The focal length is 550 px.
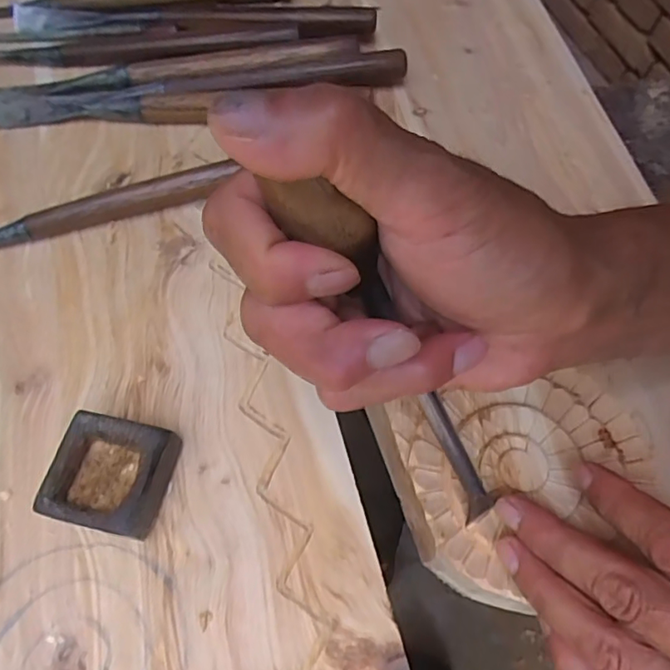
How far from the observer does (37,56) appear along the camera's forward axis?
1.234 ft

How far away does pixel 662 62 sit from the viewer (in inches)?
47.96

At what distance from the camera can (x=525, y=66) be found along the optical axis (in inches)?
15.40

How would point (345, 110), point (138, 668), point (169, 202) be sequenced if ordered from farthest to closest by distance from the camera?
point (169, 202), point (138, 668), point (345, 110)

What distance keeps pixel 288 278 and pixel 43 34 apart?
0.368m

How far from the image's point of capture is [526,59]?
39.5 cm

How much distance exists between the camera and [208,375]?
28.4 centimetres

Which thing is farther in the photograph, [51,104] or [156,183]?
[51,104]

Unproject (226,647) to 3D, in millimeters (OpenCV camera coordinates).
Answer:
(-46, 133, 234)

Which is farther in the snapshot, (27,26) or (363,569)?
(27,26)

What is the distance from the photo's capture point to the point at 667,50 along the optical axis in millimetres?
1209

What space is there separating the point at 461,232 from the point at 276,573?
179mm

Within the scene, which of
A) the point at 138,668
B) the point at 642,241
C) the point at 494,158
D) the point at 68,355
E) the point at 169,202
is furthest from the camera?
the point at 494,158

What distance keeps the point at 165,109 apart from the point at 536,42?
10.72 inches

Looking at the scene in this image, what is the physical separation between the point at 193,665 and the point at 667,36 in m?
1.486

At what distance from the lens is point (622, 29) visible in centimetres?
125.9

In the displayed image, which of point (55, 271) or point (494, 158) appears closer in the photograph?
point (55, 271)

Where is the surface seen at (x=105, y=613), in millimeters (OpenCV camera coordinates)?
(-100, 122, 240)

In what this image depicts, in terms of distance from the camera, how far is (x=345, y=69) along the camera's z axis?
1.183 feet

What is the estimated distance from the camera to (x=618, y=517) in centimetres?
22.3

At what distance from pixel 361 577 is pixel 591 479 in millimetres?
109

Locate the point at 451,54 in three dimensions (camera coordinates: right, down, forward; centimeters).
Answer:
(8.5, -20.3, 39.9)

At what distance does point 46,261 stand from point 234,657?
23.3 centimetres
